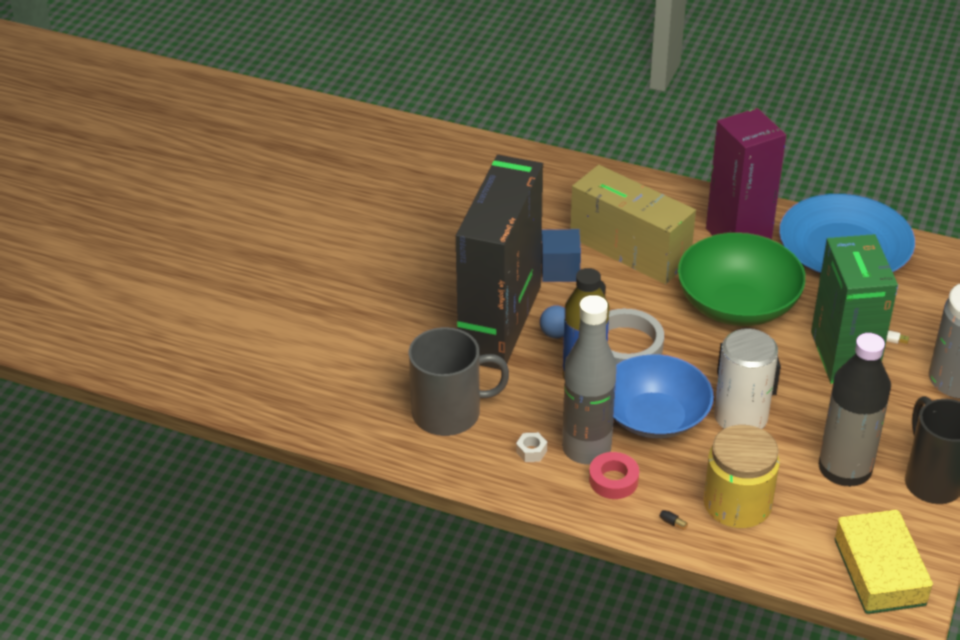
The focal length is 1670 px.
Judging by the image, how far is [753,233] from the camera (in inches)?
89.80

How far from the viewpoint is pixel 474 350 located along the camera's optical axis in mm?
2028

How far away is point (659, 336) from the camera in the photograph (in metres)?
2.140

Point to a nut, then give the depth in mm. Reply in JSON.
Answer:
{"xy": [528, 452], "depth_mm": 2002}

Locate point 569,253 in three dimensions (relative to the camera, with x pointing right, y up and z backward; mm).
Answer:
(119, 89, -2224)

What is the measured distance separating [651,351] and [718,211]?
0.275 metres

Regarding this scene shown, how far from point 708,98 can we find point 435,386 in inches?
92.60

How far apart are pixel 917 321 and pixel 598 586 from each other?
3.393 feet

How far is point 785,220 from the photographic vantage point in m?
2.314

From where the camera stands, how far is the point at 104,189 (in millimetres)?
2417

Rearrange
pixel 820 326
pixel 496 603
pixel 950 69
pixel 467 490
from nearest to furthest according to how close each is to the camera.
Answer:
pixel 467 490
pixel 820 326
pixel 496 603
pixel 950 69

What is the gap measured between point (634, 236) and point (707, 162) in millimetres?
1787

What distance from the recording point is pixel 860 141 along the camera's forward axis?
4.030m

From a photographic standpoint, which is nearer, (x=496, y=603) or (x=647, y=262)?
(x=647, y=262)

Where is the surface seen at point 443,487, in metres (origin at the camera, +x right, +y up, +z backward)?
(-0.043, -0.199, -1.984)

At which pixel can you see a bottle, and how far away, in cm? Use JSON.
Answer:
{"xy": [855, 415], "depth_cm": 190.0}

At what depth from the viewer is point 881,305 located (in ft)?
6.641

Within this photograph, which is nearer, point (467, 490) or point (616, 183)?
point (467, 490)

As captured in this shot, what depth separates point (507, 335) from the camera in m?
2.106
